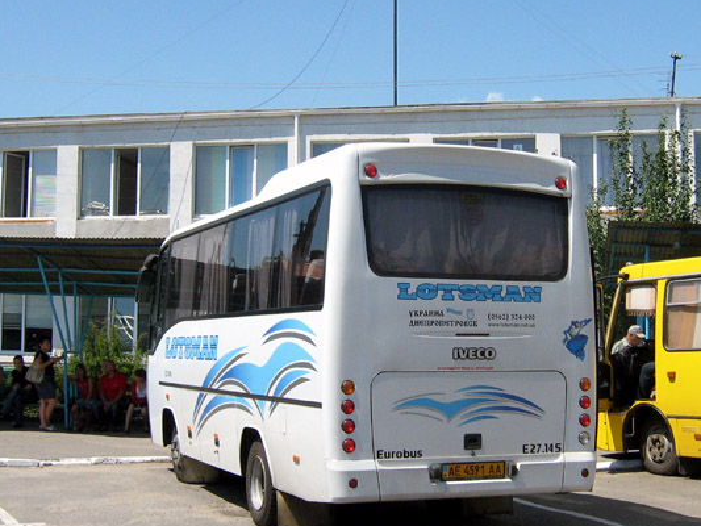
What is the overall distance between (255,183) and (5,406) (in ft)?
29.7

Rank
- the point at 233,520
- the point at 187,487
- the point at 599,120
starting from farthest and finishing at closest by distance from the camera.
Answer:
the point at 599,120, the point at 187,487, the point at 233,520

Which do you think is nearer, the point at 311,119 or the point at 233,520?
the point at 233,520

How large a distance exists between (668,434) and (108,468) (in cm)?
806

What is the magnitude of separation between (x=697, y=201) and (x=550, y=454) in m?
17.3

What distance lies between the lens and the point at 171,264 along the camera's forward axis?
13827 mm

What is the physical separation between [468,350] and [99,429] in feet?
46.7

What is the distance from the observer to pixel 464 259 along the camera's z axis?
861cm

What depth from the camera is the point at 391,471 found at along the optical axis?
824cm

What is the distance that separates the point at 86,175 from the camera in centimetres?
2857

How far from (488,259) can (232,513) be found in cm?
433

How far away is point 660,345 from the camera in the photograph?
542 inches

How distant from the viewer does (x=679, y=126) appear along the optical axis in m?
25.5

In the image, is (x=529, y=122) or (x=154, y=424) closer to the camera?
(x=154, y=424)

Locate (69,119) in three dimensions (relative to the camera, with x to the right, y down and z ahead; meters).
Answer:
(-7.87, -4.03, 28.27)

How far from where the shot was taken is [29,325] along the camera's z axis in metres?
29.3

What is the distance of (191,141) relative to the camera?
27.7 m

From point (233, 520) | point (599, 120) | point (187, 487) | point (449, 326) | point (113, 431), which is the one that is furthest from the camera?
point (599, 120)

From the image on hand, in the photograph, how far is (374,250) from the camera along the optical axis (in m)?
8.32

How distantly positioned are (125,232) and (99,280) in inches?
213

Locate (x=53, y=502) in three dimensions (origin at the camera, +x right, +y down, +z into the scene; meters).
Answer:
(-3.39, 2.74, 11.47)

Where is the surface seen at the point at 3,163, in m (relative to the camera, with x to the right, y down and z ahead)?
(-9.94, -2.84, 28.98)

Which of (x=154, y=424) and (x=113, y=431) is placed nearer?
(x=154, y=424)
